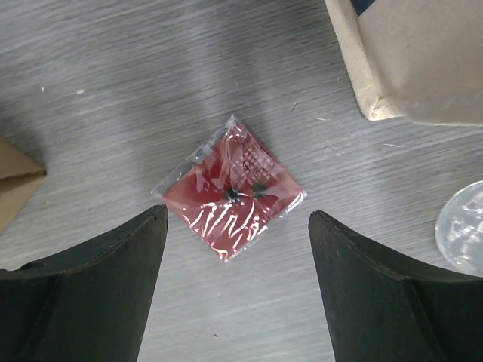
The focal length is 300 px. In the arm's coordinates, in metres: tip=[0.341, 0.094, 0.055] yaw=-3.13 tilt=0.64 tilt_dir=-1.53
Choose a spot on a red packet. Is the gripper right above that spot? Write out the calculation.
Red packet: at (230, 188)
Where the gripper would land: (239, 195)
Offset right in the picture ≈ -0.005 m
Offset up in the picture ≈ 0.005 m
Picture right, in the arm's axes = (cos(yaw), sin(yaw)) = (cos(-3.13), sin(-3.13)) = (-1.000, -0.012)
Picture up, in the arm's axes = (-sin(yaw), cos(yaw)) = (0.012, -1.000)
Move = offset right · picture right + offset up · picture up = -0.005 · (-1.000, -0.012) + 0.005 · (0.012, -1.000) = (0.005, -0.005) m
Goal = tip + move = (0.341, 0.094) + (0.005, -0.005) = (0.346, 0.089) m
Length of the move = √(0.005² + (-0.005)²) = 0.007 m
Lined up (within 0.02 m)? 0.007 < 0.02, so yes
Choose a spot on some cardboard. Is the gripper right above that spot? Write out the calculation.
Cardboard: at (23, 175)
Where the gripper would land: (239, 195)
Offset right in the picture ≈ -0.125 m
Offset up in the picture ≈ 0.015 m
Picture right, in the arm's axes = (cos(yaw), sin(yaw)) = (cos(-3.13), sin(-3.13)) = (-1.000, -0.012)
Picture up, in the arm's axes = (-sin(yaw), cos(yaw)) = (0.012, -1.000)
Move = offset right · picture right + offset up · picture up = -0.125 · (-1.000, -0.012) + 0.015 · (0.012, -1.000) = (0.125, -0.013) m
Goal = tip + move = (0.341, 0.094) + (0.125, -0.013) = (0.466, 0.081) m
Length of the move = √(0.125² + (-0.013)²) = 0.126 m
Lined up (within 0.02 m)? 0.126 ≥ 0.02, so no
